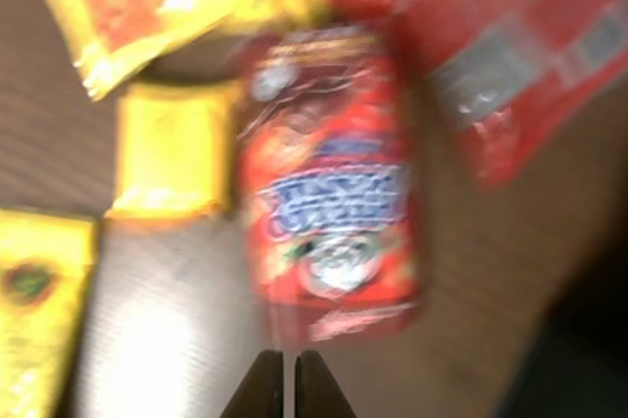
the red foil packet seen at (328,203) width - 78mm.
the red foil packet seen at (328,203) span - 138mm.
